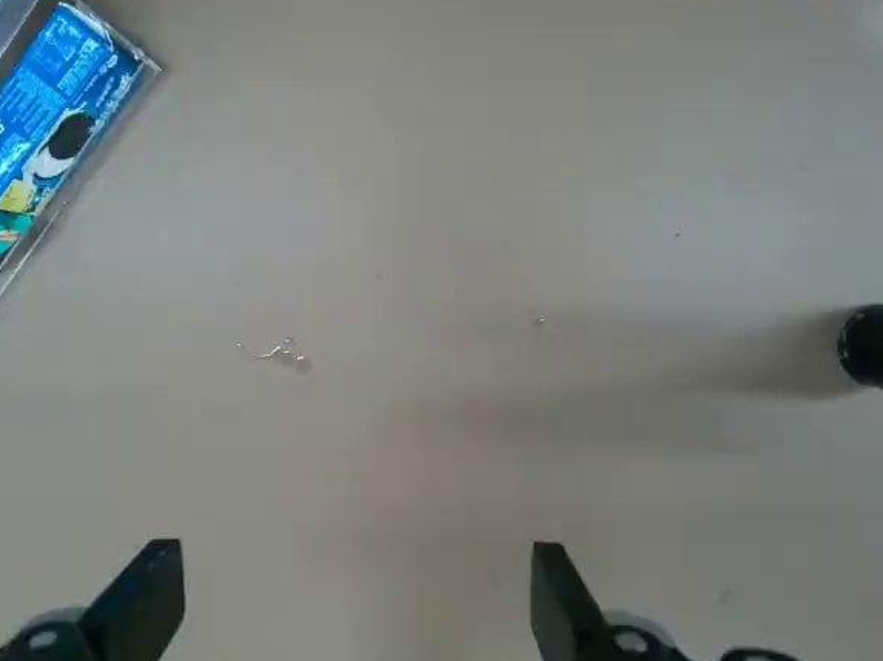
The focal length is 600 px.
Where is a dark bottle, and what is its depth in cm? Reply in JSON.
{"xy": [860, 339], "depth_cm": 59.0}
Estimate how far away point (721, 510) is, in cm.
64.2
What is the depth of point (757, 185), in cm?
59.2
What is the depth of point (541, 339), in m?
0.613
